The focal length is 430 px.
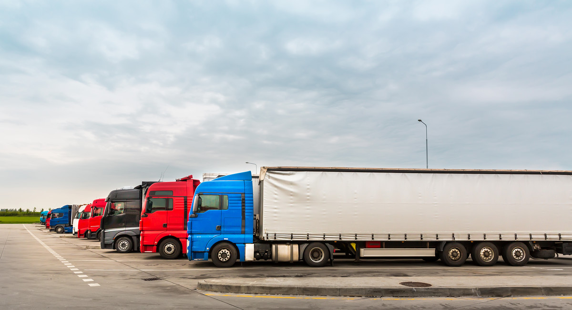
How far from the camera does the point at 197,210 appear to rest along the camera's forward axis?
15.0 meters

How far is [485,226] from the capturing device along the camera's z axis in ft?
49.8

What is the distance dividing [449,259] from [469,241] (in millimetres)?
949

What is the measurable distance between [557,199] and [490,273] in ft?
14.2

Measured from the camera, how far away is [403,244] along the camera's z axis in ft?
49.8

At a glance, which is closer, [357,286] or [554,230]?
[357,286]

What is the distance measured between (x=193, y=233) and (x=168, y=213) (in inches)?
157

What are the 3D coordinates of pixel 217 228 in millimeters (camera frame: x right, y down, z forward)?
(-2399, 2556, 14883)

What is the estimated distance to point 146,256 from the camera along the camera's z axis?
19906 millimetres

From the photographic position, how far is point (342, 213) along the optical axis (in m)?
14.8

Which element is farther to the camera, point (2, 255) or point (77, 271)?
point (2, 255)

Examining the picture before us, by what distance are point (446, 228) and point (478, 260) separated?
1.75m

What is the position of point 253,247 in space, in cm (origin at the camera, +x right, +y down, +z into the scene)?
(-112, 321, 1485)

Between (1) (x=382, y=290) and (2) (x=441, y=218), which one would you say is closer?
(1) (x=382, y=290)

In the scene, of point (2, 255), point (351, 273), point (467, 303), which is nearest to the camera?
point (467, 303)

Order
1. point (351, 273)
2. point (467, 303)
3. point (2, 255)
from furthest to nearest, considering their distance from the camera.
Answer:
point (2, 255), point (351, 273), point (467, 303)

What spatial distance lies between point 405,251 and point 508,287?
534cm

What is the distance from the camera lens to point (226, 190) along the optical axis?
15141 mm

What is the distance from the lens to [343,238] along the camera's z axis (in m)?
14.8

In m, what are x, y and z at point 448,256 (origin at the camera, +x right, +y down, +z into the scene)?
(5.82, 3.63, 15.27)

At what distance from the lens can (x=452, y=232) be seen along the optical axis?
15078 millimetres

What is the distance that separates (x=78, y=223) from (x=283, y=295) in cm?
3126

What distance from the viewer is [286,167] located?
1485 centimetres
